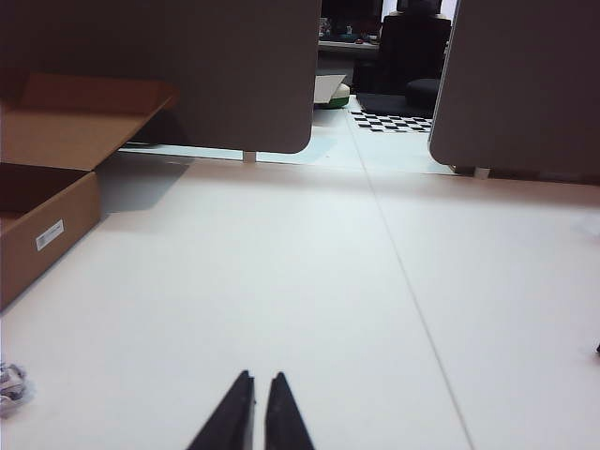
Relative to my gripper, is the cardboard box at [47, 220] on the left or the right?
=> Left
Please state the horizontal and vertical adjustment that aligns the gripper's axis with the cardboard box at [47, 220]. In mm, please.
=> 235 mm left / 123 mm down
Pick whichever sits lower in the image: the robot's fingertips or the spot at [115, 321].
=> The robot's fingertips
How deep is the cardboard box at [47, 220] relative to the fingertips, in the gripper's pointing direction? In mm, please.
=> 272 mm
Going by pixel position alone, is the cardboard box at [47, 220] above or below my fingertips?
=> Above
